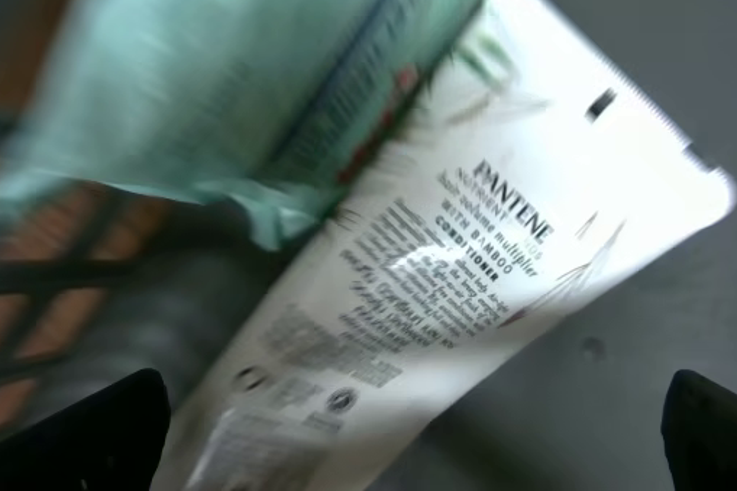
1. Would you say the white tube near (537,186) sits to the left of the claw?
nope
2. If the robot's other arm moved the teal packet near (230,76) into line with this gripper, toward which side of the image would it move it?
right
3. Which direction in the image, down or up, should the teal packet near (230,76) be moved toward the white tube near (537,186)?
down
